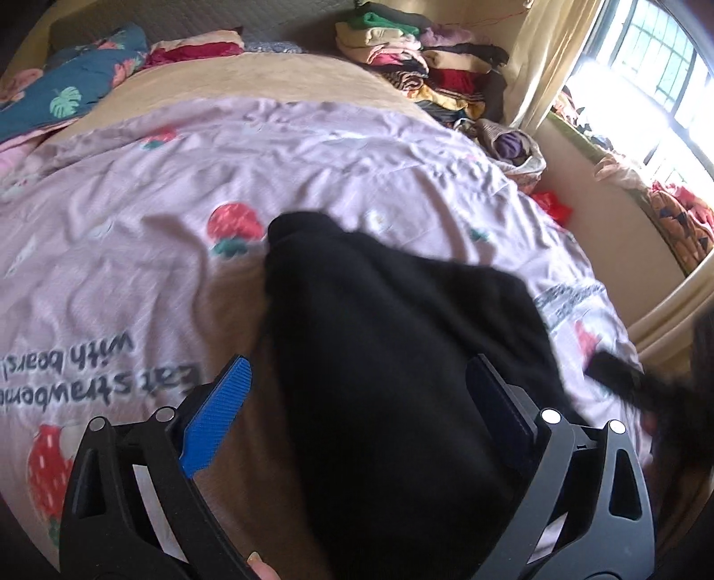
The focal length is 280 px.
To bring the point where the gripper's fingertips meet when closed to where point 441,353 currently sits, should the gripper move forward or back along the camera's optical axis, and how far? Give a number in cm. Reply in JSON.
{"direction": "forward", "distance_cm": 2.0}

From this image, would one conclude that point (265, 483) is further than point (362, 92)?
No

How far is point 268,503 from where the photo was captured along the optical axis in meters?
0.113

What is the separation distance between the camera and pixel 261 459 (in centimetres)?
12.8

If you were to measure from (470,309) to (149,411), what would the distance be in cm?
22.7

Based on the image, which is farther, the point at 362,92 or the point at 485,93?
the point at 485,93

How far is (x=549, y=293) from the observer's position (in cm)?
29.3

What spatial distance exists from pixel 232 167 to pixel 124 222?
14.3 centimetres

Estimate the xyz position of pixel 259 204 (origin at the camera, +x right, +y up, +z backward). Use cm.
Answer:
(-9.8, 8.1, -26.1)

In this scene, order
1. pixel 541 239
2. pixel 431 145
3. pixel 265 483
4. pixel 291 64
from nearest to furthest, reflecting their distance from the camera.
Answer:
pixel 265 483 → pixel 541 239 → pixel 431 145 → pixel 291 64

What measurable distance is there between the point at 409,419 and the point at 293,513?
90 mm

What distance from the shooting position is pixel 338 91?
2.094 ft

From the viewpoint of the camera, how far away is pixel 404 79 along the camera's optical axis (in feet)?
3.594

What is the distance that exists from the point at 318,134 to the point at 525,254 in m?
0.361

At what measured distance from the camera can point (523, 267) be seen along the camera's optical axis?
12.06 inches

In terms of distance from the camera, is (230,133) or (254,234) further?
(230,133)

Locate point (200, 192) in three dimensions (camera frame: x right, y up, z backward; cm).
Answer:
(-16.4, 9.7, -24.5)

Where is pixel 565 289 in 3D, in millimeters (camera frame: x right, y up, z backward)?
(292, -8, -304)

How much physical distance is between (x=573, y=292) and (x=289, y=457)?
404mm

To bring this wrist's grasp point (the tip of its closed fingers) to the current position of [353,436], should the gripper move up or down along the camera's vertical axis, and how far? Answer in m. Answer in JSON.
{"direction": "down", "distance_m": 0.034}

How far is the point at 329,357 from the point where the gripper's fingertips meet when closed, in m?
0.014

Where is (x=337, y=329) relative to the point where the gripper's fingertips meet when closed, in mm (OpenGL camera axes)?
(-10, 11, -12)

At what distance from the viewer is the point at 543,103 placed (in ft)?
3.496

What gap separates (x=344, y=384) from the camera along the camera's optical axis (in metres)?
0.127

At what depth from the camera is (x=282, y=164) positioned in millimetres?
312

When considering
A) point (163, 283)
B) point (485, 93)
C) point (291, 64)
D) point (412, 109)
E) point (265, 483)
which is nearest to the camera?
point (265, 483)

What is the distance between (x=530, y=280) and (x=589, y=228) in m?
1.389
